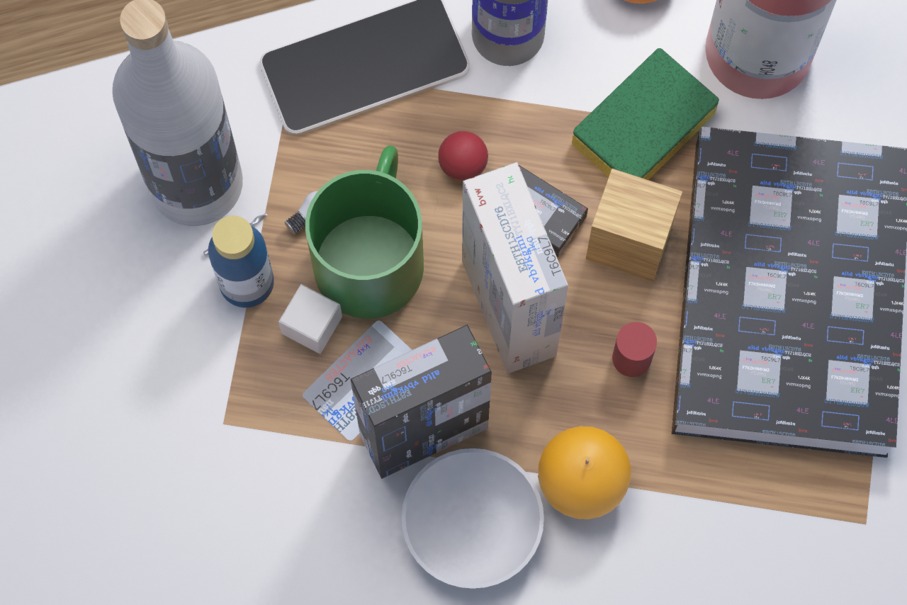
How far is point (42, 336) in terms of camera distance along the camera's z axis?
5.398ft

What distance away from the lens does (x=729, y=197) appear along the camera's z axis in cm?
164.4

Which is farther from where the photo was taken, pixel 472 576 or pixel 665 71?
pixel 665 71

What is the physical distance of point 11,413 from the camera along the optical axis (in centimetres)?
162.6

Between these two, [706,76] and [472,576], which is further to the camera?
[706,76]

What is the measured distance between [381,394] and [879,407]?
39.4 centimetres

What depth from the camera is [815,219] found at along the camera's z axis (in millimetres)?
1638

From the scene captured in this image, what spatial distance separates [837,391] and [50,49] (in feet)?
4.72

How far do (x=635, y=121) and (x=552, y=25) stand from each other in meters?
0.12

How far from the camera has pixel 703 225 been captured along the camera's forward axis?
1.64 metres

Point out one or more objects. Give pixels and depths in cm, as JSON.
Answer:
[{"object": "bottle", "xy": [240, 262], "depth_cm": 156.7}, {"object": "block", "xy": [633, 224], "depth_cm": 159.1}]

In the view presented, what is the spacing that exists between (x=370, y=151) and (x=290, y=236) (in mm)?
97

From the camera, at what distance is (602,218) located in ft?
5.22

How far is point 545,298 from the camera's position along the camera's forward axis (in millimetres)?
1480

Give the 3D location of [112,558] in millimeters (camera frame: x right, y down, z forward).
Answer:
(-258, 194, 1592)

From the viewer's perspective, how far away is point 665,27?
5.663 ft

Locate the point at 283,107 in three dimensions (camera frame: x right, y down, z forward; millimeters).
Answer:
(-137, -157, 1695)
